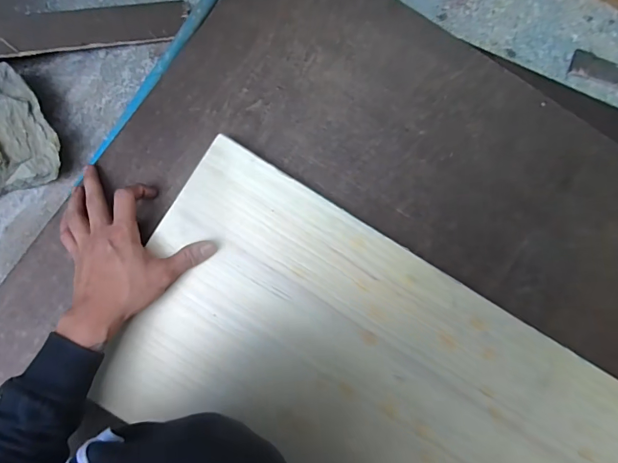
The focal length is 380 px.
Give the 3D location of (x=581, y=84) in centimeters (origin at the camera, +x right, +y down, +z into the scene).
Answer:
(40.5, -22.0, 62.5)

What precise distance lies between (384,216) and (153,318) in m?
0.299

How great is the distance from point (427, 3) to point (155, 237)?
0.542 metres

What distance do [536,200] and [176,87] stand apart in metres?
0.467

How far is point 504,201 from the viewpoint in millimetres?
495

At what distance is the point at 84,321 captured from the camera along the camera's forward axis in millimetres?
350

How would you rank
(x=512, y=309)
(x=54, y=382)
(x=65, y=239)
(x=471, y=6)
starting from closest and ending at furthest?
(x=54, y=382)
(x=65, y=239)
(x=512, y=309)
(x=471, y=6)

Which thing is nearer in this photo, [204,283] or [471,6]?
[204,283]

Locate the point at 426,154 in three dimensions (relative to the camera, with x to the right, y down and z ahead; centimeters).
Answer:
(14.3, -9.5, 49.4)

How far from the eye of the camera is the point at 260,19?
490 mm

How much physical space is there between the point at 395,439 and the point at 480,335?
15.6cm

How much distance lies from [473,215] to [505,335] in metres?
0.143

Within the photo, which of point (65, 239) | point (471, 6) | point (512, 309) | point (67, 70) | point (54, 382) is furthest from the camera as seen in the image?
point (471, 6)

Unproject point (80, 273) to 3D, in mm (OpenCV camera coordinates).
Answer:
(-246, 45, 384)

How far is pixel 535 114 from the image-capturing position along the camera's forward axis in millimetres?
509

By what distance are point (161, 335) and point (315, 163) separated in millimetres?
276

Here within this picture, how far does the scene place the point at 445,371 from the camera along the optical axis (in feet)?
1.515

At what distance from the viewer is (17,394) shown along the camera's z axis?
31.1cm

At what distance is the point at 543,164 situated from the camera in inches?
19.80

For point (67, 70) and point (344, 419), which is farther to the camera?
point (67, 70)

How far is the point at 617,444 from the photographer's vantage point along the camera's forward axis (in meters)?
0.467

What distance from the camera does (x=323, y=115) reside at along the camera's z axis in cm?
48.6

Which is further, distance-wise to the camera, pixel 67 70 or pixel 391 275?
pixel 67 70
